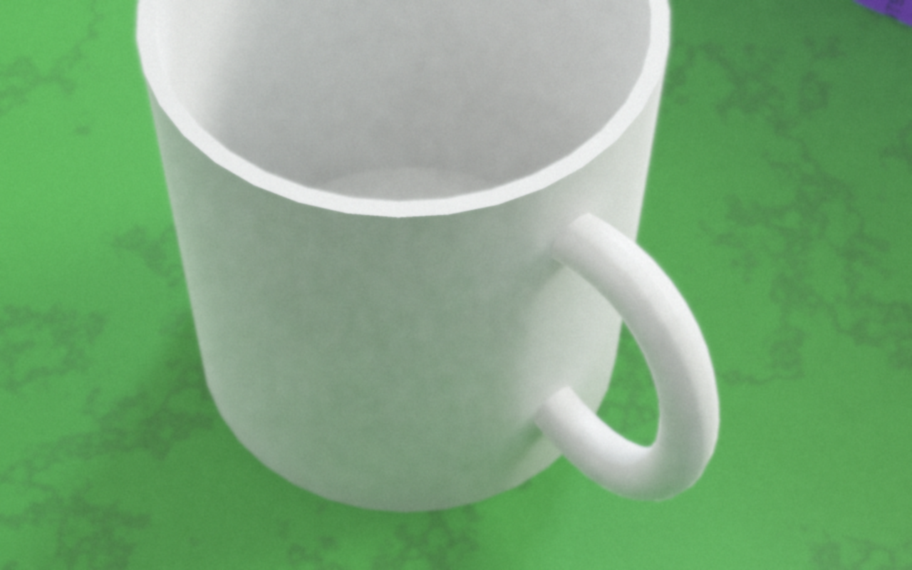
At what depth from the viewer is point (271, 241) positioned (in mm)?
270

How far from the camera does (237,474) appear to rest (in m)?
0.340

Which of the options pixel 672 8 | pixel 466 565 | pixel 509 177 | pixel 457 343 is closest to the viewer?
pixel 457 343

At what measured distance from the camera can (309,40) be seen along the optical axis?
1.123ft

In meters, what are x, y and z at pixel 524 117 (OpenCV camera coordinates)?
(0.015, -0.037, 0.358)

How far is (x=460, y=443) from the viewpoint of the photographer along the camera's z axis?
12.44 inches

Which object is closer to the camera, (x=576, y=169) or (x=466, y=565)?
(x=576, y=169)

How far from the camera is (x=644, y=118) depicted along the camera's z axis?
275mm

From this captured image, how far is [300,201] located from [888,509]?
151mm

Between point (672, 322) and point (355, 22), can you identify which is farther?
point (355, 22)

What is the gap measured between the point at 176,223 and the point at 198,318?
2.8 centimetres

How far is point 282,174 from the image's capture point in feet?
1.209

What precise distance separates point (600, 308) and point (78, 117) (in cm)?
15.4

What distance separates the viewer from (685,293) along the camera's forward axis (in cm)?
36.9

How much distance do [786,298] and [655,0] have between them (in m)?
0.107

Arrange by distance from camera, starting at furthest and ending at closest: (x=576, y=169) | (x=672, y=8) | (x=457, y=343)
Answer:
(x=672, y=8)
(x=457, y=343)
(x=576, y=169)

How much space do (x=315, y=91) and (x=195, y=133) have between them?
9.2cm

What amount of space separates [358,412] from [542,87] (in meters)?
0.086

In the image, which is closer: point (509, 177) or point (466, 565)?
point (466, 565)

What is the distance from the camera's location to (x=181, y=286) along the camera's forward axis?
1.208ft

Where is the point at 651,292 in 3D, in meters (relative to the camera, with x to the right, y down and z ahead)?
(0.032, 0.001, 0.265)

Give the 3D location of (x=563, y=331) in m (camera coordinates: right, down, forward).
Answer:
(0.020, 0.009, 0.301)

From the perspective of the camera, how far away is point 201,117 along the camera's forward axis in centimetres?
32.5
